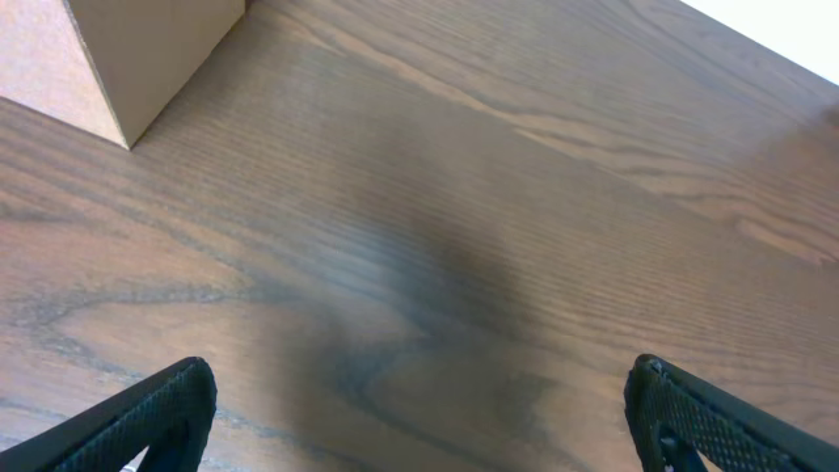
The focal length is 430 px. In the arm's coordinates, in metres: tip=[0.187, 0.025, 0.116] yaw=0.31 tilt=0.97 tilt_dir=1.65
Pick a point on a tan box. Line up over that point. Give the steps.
Tan box: pixel (100, 57)
Going straight down, the gripper lands at: (329, 430)
Gap right in the picture ~ -0.121 m
Gap up in the picture ~ 0.136 m
Picture right, in the arm's axes = (cos(yaw), sin(yaw)) = (cos(0.31), sin(0.31)) = (0.952, 0.305)
Picture up, in the arm's axes = (-sin(yaw), cos(yaw)) = (-0.305, 0.952)
Move = gap right * picture right + gap up * picture up = -0.121 * (0.952, 0.305) + 0.136 * (-0.305, 0.952) = (-0.157, 0.093) m
Goal = tip + move = (0.187, 0.025) + (-0.157, 0.093) = (0.030, 0.118) m
Distance to move = sqrt((-0.157)**2 + 0.093**2) = 0.182 m
Lined up before the move (within 0.02 m)? 0.182 >= 0.02, so no
